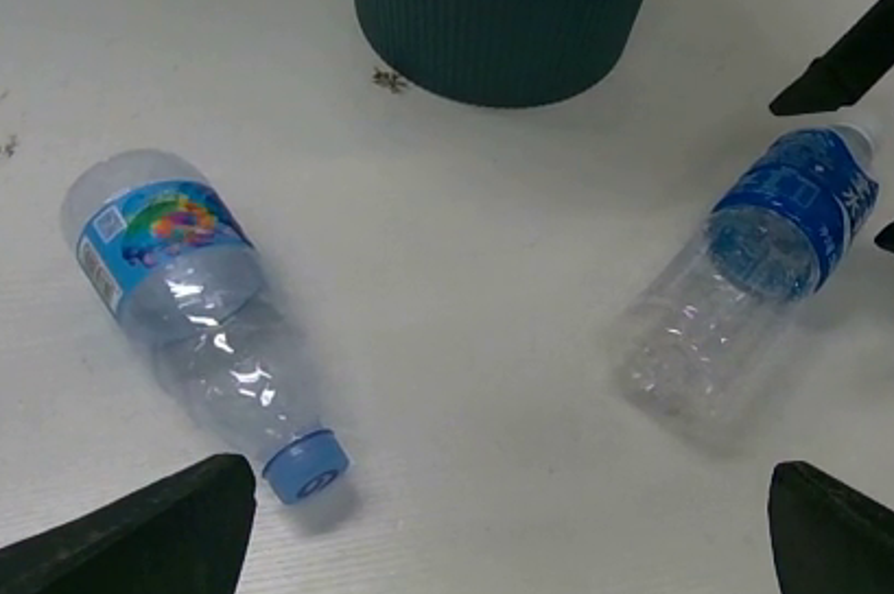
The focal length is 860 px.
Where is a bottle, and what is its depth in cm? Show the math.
Location: (165, 254)
Edges: (106, 163), (320, 493)
Span in the image = sqrt((320 - 106)**2 + (493 - 163)**2) = 393 px
Physical span ~ 16.3 cm
Distance from the camera = focal length * physical span / span in the image = 860 * 16.3 / 393 = 35.7 cm
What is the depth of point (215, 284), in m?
0.343
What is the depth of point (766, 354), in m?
0.430
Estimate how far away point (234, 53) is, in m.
0.474
